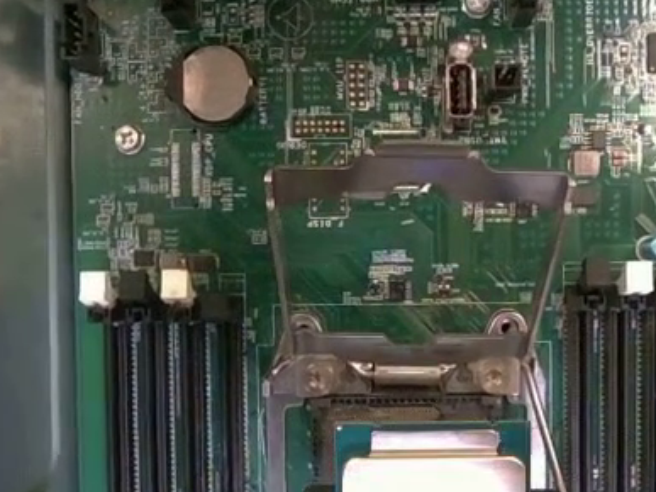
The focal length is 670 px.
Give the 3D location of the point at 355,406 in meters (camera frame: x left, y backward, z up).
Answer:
(-0.007, -0.176, -0.043)

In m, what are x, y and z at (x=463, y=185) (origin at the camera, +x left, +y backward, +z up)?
(-0.027, -0.132, 0.012)

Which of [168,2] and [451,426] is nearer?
[451,426]

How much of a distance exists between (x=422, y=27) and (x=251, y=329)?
0.310ft

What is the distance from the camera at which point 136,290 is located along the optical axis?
0.168 m

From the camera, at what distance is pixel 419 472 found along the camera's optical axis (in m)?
0.131

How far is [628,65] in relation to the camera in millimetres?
179

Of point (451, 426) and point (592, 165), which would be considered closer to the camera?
point (451, 426)

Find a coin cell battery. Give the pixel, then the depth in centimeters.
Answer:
(217, 83), 18.3 centimeters

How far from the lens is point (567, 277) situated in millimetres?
177

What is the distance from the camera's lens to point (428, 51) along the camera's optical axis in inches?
7.25

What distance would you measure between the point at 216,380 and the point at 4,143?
77 millimetres

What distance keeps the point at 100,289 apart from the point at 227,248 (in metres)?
0.035

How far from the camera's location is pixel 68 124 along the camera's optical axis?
191 millimetres

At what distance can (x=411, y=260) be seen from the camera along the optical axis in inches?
7.14

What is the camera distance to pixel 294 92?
18.7cm

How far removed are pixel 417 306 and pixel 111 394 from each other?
0.087m
